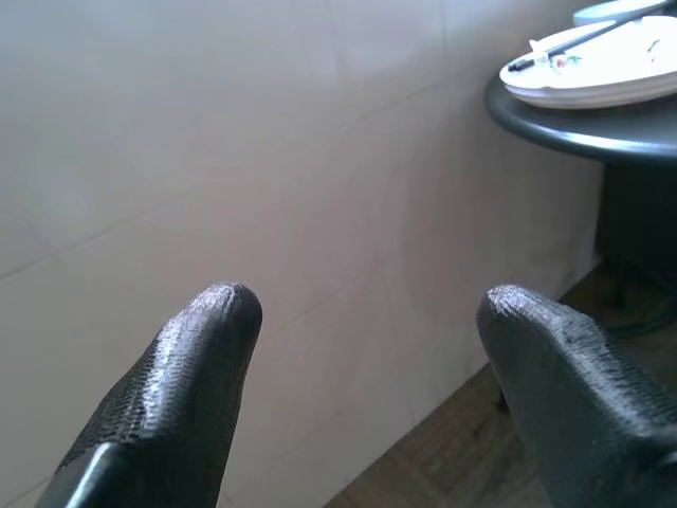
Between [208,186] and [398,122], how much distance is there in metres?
0.29

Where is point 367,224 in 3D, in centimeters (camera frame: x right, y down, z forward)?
(4.1, -4.7, 66.7)

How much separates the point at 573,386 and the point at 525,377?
1.7 cm

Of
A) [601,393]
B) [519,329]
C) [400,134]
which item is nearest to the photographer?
[601,393]

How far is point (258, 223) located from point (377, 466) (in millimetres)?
627

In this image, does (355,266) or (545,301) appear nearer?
(545,301)

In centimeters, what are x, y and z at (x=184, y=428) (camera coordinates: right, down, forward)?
(-2.2, 2.5, 6.1)

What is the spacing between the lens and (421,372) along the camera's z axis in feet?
2.97

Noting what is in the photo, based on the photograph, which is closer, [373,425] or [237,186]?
[237,186]

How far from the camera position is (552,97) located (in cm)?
44.5

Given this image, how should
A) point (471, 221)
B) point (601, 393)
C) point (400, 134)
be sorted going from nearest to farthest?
point (601, 393)
point (400, 134)
point (471, 221)

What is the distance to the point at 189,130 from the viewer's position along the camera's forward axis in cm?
46.3

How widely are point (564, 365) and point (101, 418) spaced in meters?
0.07

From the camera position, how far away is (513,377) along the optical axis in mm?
89

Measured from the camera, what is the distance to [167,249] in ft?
1.62

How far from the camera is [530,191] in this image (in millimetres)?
890

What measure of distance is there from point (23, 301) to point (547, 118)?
1.894ft

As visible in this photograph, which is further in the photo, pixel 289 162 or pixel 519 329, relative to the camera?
pixel 289 162

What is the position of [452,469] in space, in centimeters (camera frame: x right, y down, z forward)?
(22.6, 43.3, 86.7)

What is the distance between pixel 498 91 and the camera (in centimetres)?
56.0

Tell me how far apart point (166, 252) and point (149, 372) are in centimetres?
46.3

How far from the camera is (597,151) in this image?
39.8 centimetres

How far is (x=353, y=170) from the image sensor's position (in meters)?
0.61
